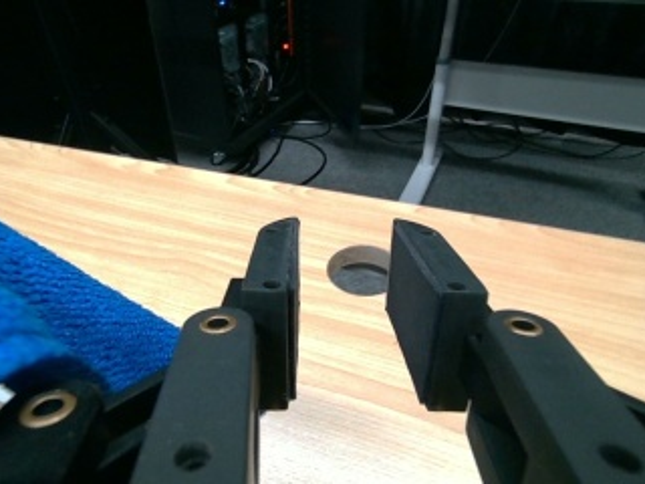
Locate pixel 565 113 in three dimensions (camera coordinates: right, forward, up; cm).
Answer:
(72.2, 131.8, 38.1)

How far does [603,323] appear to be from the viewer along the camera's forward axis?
0.836 feet

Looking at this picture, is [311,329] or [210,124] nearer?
[311,329]

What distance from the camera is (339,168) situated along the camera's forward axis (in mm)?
1613

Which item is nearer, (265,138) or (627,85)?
(627,85)

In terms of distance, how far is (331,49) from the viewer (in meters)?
1.536

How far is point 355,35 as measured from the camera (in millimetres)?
1320

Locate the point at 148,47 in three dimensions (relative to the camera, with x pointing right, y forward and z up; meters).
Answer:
(-0.516, 1.274, 0.576)

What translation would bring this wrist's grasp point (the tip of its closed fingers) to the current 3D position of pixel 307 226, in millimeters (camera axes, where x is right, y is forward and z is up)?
(-17, 221, 18)

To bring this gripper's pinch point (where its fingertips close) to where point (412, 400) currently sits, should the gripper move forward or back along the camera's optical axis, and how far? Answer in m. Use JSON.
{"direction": "forward", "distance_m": 0.109}

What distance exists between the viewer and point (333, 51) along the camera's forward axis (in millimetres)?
1525

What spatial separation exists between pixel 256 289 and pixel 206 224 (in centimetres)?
27.6

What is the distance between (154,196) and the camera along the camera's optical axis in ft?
1.225

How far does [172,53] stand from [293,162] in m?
0.551

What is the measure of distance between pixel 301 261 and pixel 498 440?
0.787 feet

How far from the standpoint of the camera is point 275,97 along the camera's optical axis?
69.75 inches

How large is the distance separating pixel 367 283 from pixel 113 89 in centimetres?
137.5

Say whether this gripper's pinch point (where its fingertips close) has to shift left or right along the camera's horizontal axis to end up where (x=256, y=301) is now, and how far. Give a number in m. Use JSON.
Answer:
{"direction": "left", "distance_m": 0.017}

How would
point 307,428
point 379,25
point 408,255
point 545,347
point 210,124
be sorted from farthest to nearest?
point 379,25 → point 210,124 → point 307,428 → point 408,255 → point 545,347

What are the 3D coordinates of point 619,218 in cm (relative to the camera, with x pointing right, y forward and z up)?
(89.8, 134.2, 7.0)

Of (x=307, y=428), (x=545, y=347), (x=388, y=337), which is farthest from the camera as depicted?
(x=388, y=337)

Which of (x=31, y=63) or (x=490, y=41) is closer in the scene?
(x=31, y=63)

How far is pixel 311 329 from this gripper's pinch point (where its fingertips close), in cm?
15.2

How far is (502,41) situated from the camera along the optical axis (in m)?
1.569

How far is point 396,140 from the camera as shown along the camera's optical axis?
1.769m

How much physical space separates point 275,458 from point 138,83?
140.1 cm

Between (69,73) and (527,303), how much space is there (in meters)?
1.408
